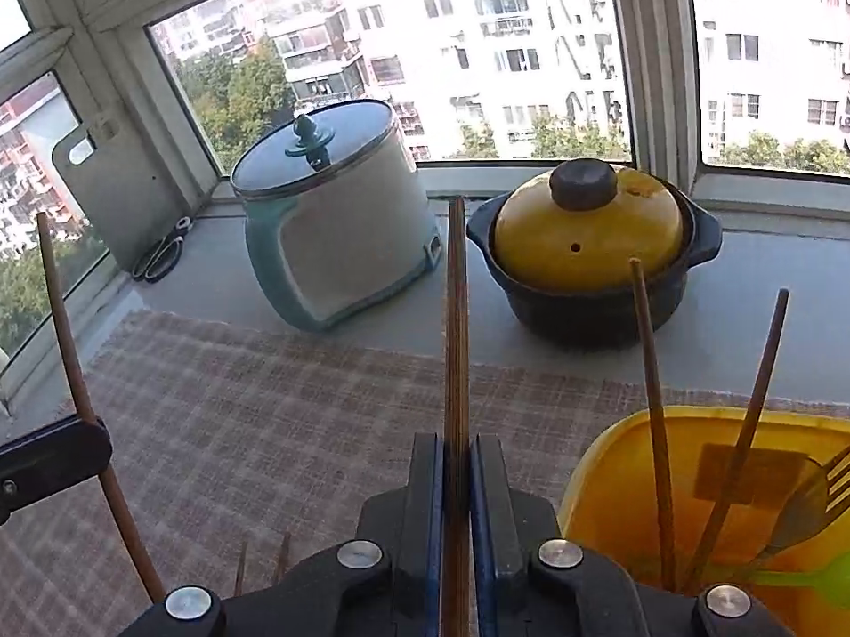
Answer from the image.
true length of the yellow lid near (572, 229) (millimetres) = 144
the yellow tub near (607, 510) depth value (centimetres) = 21.4
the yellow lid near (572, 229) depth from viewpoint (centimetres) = 37.3
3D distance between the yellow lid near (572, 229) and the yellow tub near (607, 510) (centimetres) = 21.3
